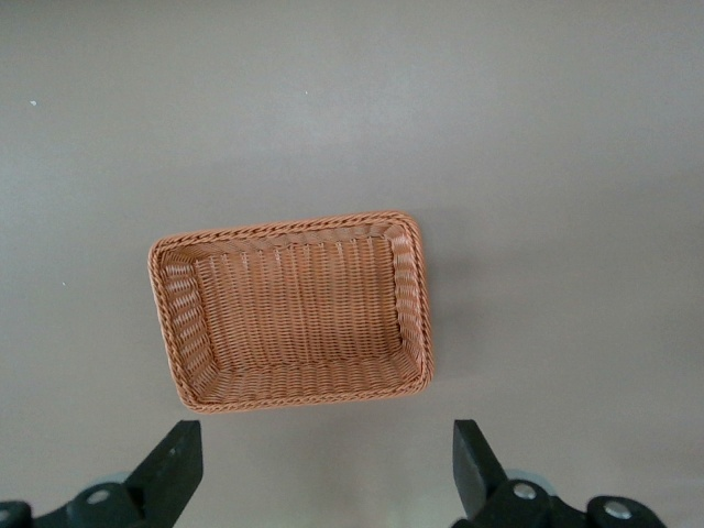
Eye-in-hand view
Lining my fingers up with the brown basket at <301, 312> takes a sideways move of 6.5 centimeters to the left.
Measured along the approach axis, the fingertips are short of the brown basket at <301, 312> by 43.2 centimeters.
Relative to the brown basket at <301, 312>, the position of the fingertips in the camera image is lower.
